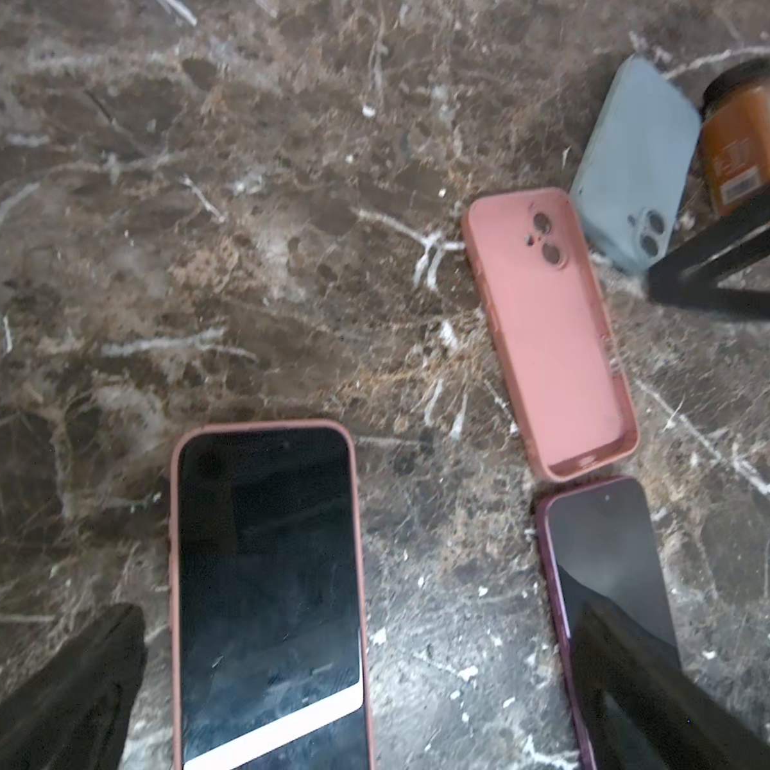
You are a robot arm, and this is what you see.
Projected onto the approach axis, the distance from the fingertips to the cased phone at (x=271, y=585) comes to 6 centimetres.
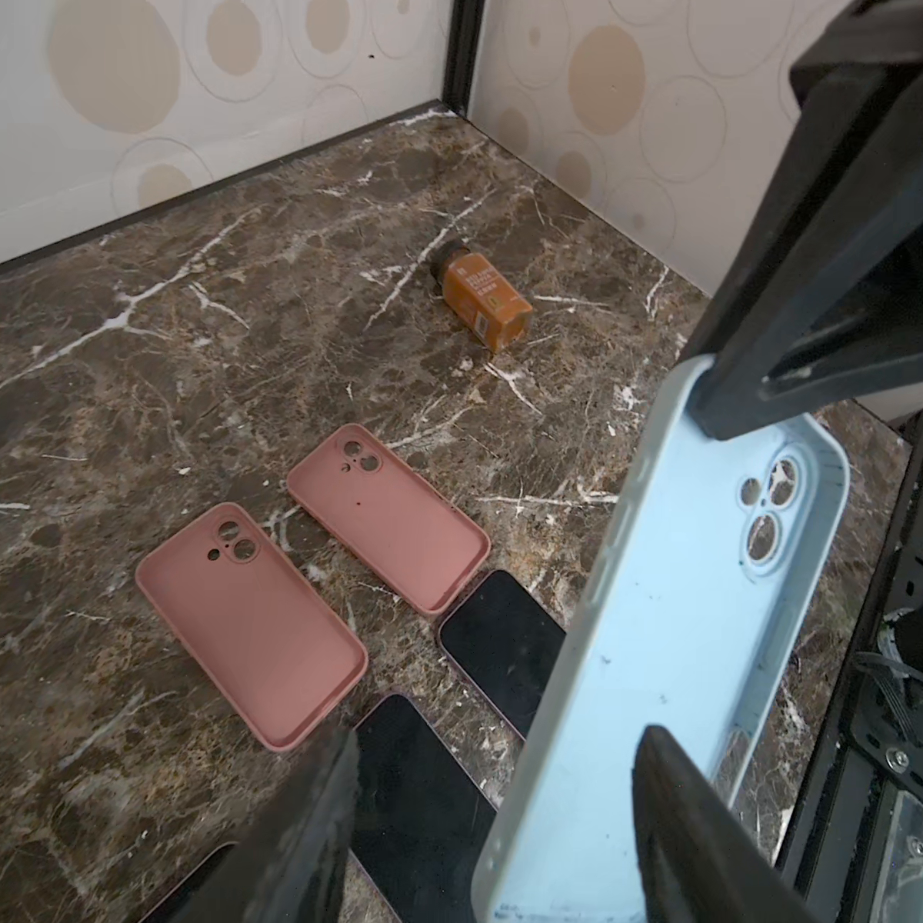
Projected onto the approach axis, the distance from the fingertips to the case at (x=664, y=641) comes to 5 centimetres.
